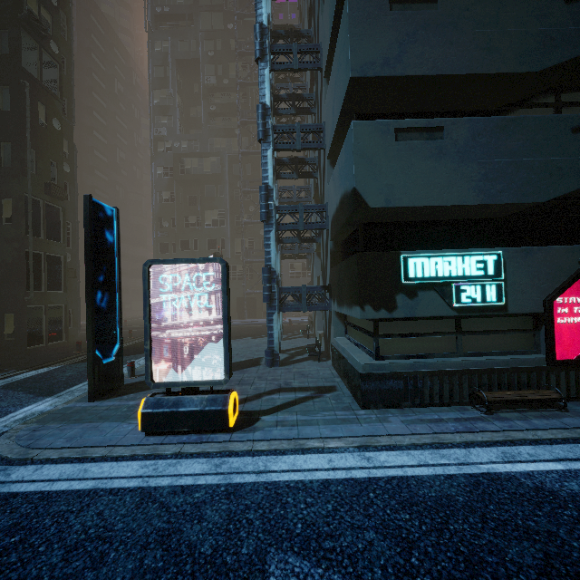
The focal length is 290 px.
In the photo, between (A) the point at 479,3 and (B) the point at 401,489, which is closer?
(B) the point at 401,489

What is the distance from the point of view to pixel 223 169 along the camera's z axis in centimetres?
3269

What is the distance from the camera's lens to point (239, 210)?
3412 centimetres

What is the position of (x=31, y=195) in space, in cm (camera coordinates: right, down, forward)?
(-1372, -502, 1538)

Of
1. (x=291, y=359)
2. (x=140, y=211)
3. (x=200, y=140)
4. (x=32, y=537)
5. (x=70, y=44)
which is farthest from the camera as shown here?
(x=140, y=211)

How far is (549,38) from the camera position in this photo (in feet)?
21.8

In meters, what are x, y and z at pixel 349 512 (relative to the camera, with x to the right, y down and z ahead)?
(0.72, 2.69, 3.51)

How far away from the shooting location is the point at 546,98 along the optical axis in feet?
26.3

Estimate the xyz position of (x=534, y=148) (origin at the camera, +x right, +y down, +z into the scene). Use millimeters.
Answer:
(5566, -3232, 6609)

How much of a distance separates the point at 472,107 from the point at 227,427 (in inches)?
395

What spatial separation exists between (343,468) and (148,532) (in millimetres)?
2646

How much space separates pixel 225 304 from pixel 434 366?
4.82 meters

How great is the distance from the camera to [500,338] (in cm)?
688

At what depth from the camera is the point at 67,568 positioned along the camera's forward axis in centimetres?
290

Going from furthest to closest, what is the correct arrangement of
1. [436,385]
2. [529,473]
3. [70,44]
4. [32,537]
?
[70,44] > [436,385] > [529,473] > [32,537]

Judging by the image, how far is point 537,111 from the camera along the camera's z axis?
26.2 ft

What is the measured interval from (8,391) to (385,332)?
11.2m

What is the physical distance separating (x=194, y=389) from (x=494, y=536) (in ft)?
16.4

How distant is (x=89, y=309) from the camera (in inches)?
298

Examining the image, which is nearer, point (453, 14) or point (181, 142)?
point (453, 14)

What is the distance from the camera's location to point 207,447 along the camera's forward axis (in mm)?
5113

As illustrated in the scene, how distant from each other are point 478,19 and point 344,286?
22.6 feet

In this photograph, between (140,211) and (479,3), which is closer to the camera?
(479,3)
